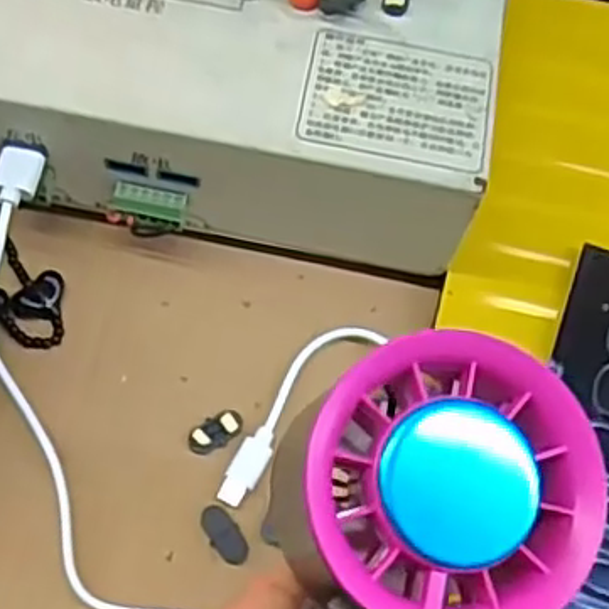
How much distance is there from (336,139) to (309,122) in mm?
11

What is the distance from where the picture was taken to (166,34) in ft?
1.055

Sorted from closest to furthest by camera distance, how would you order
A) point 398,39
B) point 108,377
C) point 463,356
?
point 463,356, point 108,377, point 398,39

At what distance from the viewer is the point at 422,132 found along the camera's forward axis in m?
0.333

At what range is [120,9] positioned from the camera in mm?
320

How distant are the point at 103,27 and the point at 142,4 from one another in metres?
0.016

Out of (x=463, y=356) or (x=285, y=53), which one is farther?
(x=285, y=53)

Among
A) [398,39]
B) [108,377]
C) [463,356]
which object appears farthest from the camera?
[398,39]

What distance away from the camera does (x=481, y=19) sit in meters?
0.333

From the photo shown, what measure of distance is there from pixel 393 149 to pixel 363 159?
11mm

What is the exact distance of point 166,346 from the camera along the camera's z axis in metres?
0.311

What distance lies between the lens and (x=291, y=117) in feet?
1.078

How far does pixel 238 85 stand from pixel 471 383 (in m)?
0.169

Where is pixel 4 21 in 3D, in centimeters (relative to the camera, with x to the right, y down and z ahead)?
(-9.9, -9.3, 31.3)

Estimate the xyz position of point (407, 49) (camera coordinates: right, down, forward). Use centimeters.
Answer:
(3.5, -8.7, 33.2)

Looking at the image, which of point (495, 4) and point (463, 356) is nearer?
point (463, 356)

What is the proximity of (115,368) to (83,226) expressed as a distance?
1.84 inches

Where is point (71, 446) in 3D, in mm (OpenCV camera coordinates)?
(-72, 44, 294)

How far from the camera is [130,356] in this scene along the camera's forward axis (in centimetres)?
30.5

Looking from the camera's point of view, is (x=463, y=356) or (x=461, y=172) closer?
(x=463, y=356)

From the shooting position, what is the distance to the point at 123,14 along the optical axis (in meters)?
0.320

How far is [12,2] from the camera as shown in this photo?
315mm
